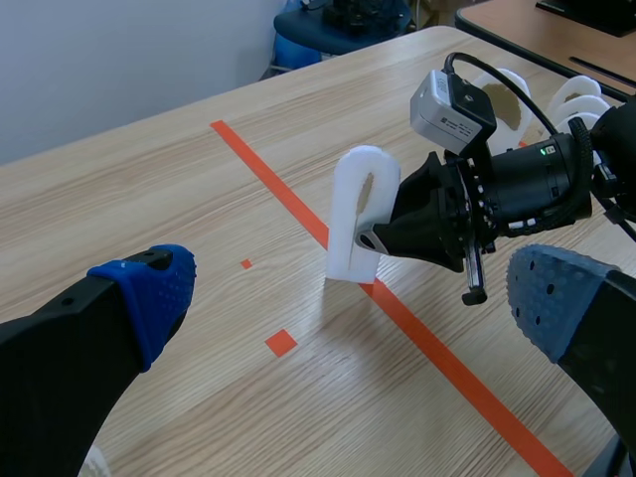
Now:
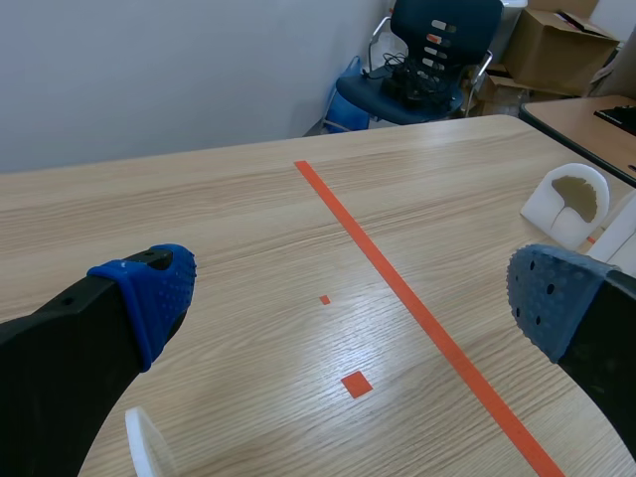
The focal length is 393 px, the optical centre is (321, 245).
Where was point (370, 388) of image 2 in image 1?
[294, 343]
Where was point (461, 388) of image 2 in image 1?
[387, 326]
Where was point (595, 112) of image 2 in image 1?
[537, 4]
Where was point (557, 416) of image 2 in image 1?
[486, 336]
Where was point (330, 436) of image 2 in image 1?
[256, 398]
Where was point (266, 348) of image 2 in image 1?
[188, 324]
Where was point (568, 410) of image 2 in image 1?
[497, 328]
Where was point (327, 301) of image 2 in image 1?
[248, 265]
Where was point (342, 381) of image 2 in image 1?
[266, 342]
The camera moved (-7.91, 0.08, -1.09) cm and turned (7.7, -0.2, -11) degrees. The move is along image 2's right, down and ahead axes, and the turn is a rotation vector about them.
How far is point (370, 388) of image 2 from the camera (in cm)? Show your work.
In image 1: (294, 343)
Lens distortion: small
Corrected for the turn = (294, 343) rotated by (-7.7, 0.2, 11) degrees = (270, 394)
Disparity in x = 270 − 370 = -100 px
Pixels from centre = 270 − 321 = -51 px
Depth = (focal length × move right − pixels from centre × move ahead) ÷ disparity = (393 × (-7.91) − (-51) × (-1.09)) ÷ (-100) = (-3108.63 − 55.59) ÷ (-100) = -3164.22 ÷ (-100) = 31.6 cm
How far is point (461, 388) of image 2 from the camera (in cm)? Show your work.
In image 1: (387, 326)
Lens distortion: small
Corrected for the turn = (387, 326) rotated by (-7.7, 0.2, 11) degrees = (369, 395)
Disparity in x = 369 − 461 = -92 px
Pixels from centre = 369 − 321 = 48 px
Depth = (focal length × move right − pixels from centre × move ahead) ÷ disparity = (393 × (-7.91) − 48 × (-1.09)) ÷ (-92) = (-3108.63 − (-52.32)) ÷ (-92) = -3056.31 ÷ (-92) = 33.2 cm
